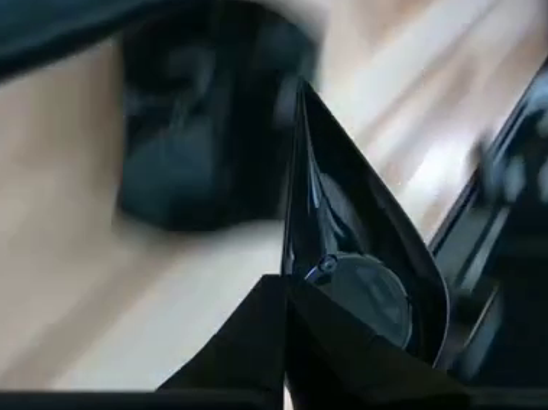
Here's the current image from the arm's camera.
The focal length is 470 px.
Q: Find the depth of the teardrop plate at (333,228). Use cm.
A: 12.8 cm.
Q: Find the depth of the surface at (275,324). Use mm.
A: 78 mm.
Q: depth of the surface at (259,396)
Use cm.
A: 3.5 cm.
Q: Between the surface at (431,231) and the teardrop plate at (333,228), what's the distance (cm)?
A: 24.5 cm.
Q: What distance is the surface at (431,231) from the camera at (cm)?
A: 35.2 cm.
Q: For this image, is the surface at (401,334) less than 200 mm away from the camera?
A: Yes.
